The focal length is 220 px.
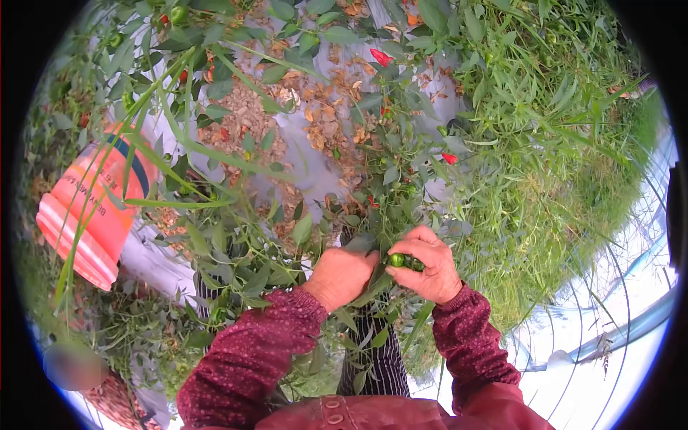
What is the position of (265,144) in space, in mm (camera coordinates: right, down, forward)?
(-205, -182, 506)

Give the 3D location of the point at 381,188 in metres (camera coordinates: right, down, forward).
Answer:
(0.061, -0.051, 0.389)

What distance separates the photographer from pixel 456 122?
19.46 inches

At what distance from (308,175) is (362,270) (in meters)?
0.382

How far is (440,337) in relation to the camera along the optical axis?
0.955 ft

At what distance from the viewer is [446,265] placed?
0.266m

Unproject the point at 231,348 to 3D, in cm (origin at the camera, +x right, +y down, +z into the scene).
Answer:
(-14.0, 15.9, 20.6)

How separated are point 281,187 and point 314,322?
0.435 meters

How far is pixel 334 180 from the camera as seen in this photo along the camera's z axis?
641 mm

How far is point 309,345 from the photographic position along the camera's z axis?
0.856ft

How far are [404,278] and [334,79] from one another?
43.1 centimetres

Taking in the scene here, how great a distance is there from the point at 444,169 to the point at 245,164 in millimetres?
496

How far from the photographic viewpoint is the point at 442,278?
0.877 feet

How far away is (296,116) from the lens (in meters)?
0.478

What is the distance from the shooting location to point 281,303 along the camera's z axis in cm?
27.0

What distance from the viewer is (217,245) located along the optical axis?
29.6 cm
